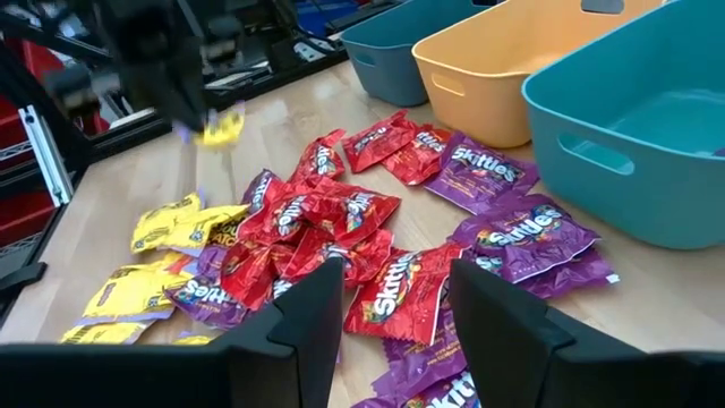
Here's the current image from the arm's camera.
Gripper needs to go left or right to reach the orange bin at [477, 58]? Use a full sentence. Horizontally, the orange bin at [477, 58] is offset from the gripper to the right.
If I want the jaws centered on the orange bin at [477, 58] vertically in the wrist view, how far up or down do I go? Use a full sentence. In the tool frame, the up-or-down offset from the tool line to the orange bin at [477, 58] is 2.6 inches up.
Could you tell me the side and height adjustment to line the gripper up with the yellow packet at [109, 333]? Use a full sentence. To face the yellow packet at [109, 333] head-on, the hand should translate 7.9 inches left and 5.1 inches down.
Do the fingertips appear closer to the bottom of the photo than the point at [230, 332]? No.
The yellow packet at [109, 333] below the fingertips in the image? Yes.
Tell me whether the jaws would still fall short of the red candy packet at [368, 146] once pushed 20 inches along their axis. no
